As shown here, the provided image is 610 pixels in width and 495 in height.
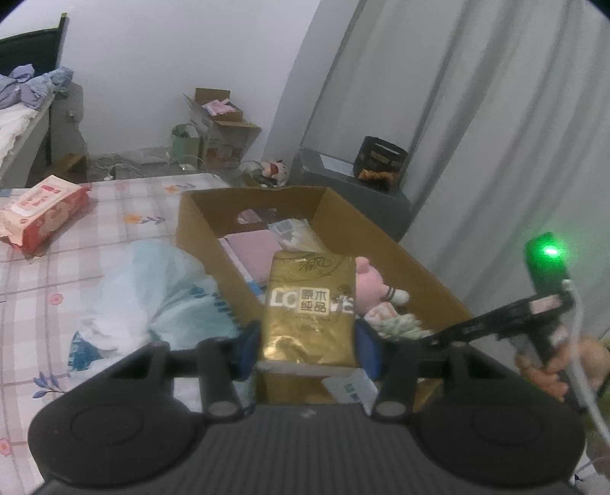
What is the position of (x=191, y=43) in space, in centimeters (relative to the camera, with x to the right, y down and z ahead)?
(-75.6, -140.5, 133.3)

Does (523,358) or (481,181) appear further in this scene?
(481,181)

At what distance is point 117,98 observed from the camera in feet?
4.182

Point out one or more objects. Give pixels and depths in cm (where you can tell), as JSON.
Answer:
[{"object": "plaid sheet", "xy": [114, 236], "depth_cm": 39.5}, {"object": "red wipes pack", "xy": [41, 211]}, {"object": "pale blue cloth", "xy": [152, 297], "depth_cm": 22.4}, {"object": "open cardboard box", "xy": [198, 225], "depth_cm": 32.1}, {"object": "gold tissue pack", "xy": [309, 300], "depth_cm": 13.7}]

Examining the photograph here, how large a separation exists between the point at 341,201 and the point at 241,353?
17.28 inches

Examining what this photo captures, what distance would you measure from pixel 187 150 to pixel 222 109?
0.346m

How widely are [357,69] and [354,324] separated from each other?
1.741 m

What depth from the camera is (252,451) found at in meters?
0.046

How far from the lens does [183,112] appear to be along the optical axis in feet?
5.405

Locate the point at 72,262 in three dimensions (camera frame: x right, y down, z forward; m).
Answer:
(-0.356, 0.004, 0.321)

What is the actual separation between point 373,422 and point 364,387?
9.66 inches

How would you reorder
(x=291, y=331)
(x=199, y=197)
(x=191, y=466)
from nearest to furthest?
1. (x=191, y=466)
2. (x=291, y=331)
3. (x=199, y=197)

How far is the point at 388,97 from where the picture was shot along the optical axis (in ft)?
4.381

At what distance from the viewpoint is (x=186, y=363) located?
0.292 feet

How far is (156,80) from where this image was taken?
1.370m

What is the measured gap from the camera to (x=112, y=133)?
140.3 cm

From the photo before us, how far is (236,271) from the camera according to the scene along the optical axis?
27.2cm

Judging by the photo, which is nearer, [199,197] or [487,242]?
[199,197]
